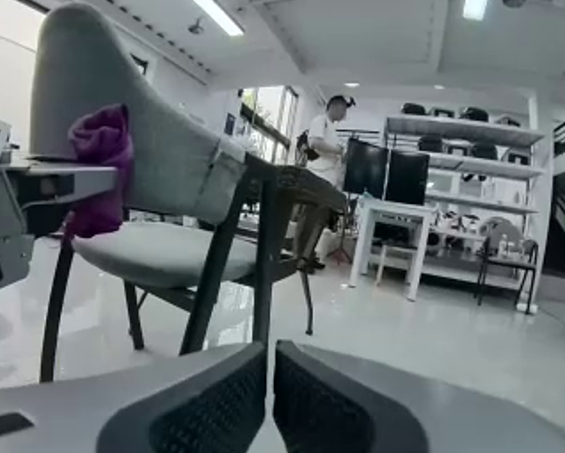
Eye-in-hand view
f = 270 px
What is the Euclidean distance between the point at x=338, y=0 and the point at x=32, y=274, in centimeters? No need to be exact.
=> approximately 363 cm
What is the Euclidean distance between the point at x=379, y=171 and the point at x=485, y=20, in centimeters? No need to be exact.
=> approximately 218 cm
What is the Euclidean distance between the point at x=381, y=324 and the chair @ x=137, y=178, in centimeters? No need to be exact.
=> approximately 160 cm
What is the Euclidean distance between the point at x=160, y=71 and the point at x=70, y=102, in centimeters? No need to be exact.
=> approximately 444 cm
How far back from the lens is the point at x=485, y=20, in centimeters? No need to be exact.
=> approximately 201 cm
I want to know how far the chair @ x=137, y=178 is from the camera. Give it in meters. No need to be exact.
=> approximately 0.30 m
